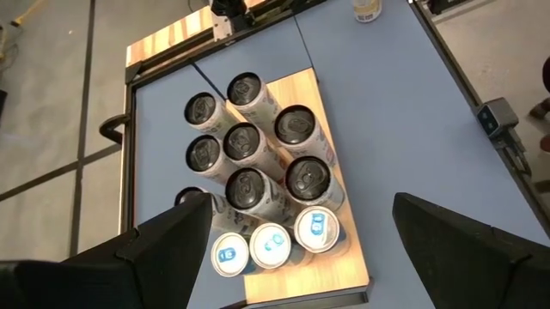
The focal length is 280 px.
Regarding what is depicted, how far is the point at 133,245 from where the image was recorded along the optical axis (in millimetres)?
64

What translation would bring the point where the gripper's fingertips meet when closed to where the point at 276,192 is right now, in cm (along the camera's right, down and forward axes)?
(-1.2, 2.7, 24.2)

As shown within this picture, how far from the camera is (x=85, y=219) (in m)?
1.78

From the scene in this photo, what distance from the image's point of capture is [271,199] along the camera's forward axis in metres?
0.34

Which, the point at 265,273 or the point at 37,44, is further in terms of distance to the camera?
the point at 37,44

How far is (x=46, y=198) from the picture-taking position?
198.5 centimetres

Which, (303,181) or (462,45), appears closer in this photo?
(303,181)

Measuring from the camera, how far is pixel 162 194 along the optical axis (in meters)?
0.63

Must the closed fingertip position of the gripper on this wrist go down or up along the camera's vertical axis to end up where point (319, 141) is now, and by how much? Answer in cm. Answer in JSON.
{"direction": "up", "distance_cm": 3.9}

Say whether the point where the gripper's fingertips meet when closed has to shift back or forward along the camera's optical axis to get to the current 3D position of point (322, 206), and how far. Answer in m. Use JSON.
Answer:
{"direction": "forward", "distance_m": 0.226}

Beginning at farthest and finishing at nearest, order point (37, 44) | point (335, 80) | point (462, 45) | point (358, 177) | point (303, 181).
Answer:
point (37, 44), point (462, 45), point (335, 80), point (358, 177), point (303, 181)

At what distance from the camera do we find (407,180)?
469 mm

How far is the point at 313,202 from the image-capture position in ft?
1.02

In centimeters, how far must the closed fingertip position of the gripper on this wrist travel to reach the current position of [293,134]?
24.0

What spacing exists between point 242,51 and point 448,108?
486mm

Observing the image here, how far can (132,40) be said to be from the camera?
2.33 metres

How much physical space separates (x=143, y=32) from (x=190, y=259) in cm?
271.7

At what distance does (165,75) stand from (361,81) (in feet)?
1.76

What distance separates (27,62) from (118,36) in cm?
121.8

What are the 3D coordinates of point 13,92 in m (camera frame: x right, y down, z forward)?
(-2.589, -0.630, 2.694)

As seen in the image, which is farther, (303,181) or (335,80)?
(335,80)

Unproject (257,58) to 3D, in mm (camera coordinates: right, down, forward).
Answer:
(-50, -241, 683)

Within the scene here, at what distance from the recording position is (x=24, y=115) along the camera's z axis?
2.48m

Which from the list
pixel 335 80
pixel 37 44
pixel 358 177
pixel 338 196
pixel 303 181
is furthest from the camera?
pixel 37 44

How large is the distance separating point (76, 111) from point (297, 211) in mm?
2512

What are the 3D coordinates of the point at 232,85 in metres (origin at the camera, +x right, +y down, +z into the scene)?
(-0.063, -0.100, 0.389)

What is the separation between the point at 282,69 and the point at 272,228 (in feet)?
1.40
